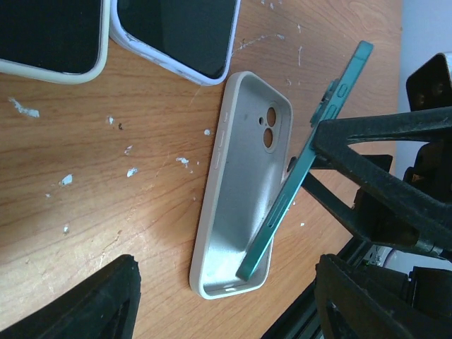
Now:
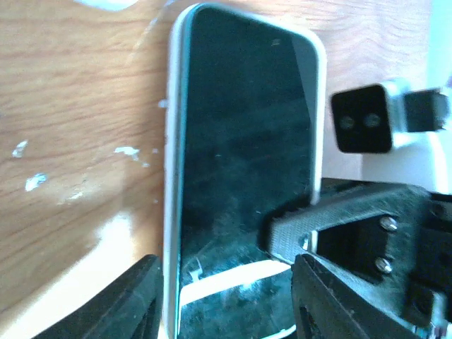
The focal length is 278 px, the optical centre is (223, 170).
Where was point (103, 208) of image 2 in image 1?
[164, 197]
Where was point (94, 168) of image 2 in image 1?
[163, 168]
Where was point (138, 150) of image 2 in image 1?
[188, 161]
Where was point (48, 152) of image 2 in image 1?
[141, 154]
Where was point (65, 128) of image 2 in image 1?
[151, 141]
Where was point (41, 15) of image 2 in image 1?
[151, 73]
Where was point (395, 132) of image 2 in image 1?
hidden
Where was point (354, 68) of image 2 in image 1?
hidden
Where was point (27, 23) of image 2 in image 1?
[144, 78]
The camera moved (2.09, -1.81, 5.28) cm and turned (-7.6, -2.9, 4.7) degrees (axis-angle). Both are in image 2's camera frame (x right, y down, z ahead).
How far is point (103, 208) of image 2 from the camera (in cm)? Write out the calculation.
Match in image 1: (164, 197)
Lens distortion: small
With the camera's turn undone = (164, 197) rotated by (7.6, 2.9, -4.7) degrees = (180, 164)
Disparity in x = 180 − 103 = 77 px
Pixels from centre = 180 − 223 = -43 px
Depth = (focal length × move right − pixels from centre × move ahead) ÷ disparity = (278 × 2.09 − (-43) × 5.28) ÷ 77 = (581.02 − (-227.04)) ÷ 77 = 808.06 ÷ 77 = 10.5 cm
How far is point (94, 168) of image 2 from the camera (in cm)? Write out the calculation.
Match in image 1: (163, 168)
Lens distortion: small
With the camera's turn undone = (163, 168) rotated by (7.6, 2.9, -4.7) degrees = (176, 135)
Disparity in x = 176 − 94 = 82 px
Pixels from centre = 176 − 223 = -47 px
Depth = (focal length × move right − pixels from centre × move ahead) ÷ disparity = (278 × 2.09 − (-47) × 5.28) ÷ 82 = (581.02 − (-248.16)) ÷ 82 = 829.18 ÷ 82 = 10.1 cm
